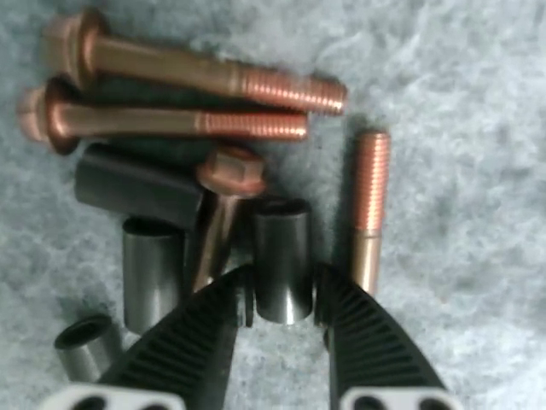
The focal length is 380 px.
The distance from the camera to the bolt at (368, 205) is 10.8cm.
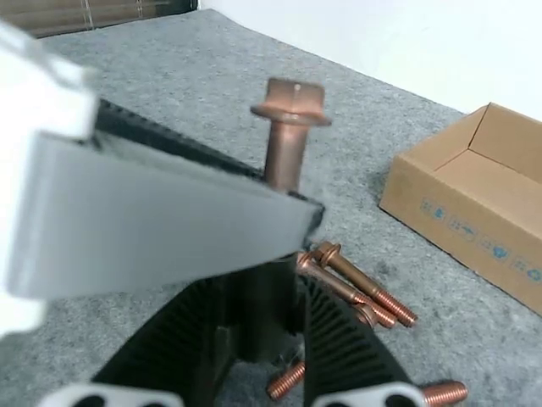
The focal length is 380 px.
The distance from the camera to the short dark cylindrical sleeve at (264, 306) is 11.0cm.
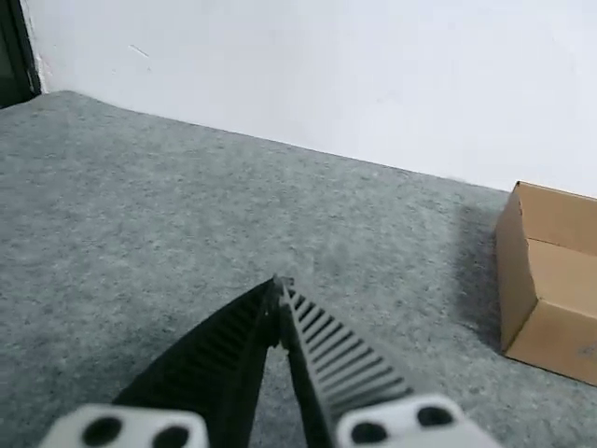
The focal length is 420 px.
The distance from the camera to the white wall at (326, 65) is 41.6cm.
